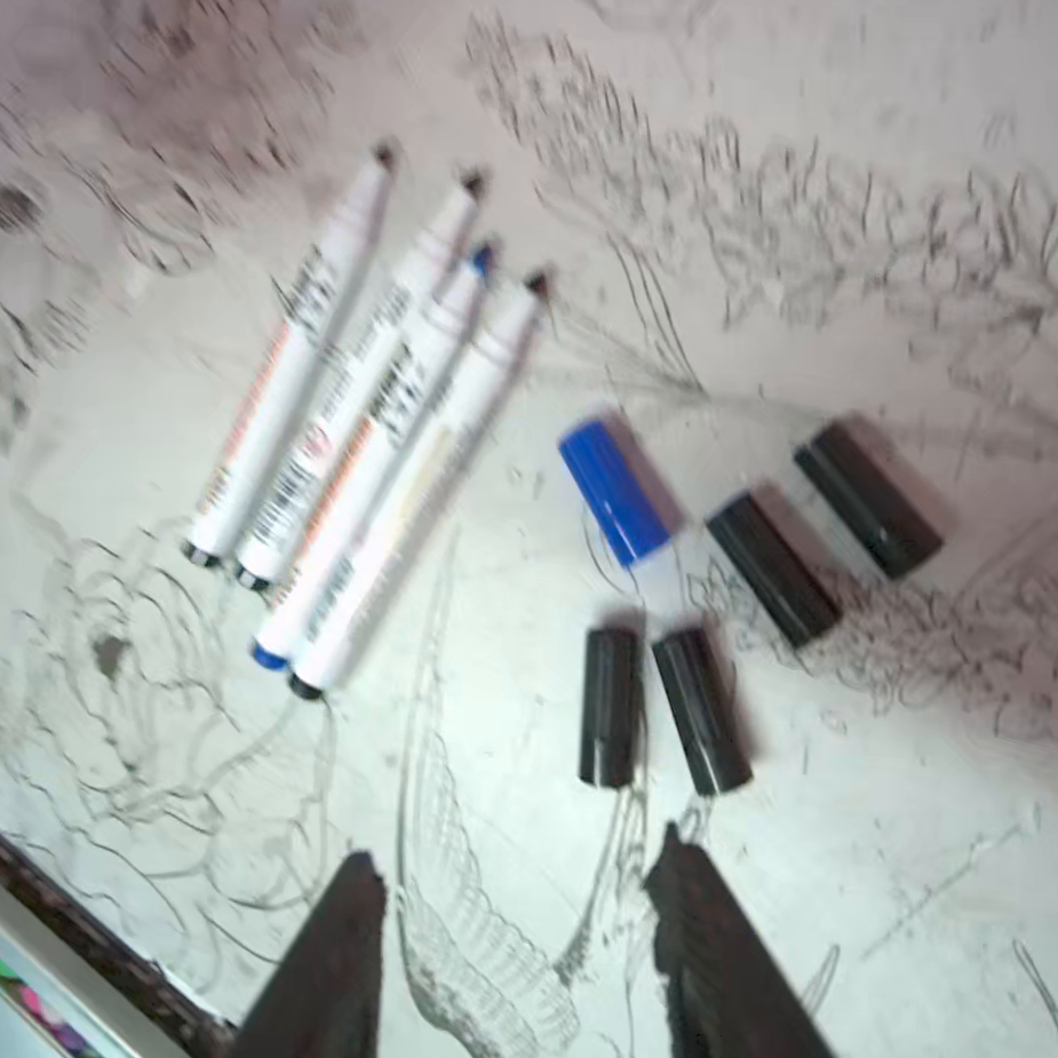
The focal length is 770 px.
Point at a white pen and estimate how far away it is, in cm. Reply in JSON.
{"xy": [328, 279], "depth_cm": 21.9}
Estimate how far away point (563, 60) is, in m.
0.208
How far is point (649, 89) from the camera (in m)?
0.200
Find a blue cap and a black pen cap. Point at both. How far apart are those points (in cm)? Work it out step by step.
Blue cap: pixel (603, 475), depth ~ 18.8 cm
Black pen cap: pixel (832, 460), depth ~ 17.3 cm
Offset in the image plane ~ 5.0 cm
Depth offset = 18.8 - 17.3 = 1.5 cm
Total distance = sqrt(offset in the image plane**2 + depth offset**2) = sqrt(5.0**2 + 1.5**2) = 5.2 cm
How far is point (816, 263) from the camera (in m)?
0.185
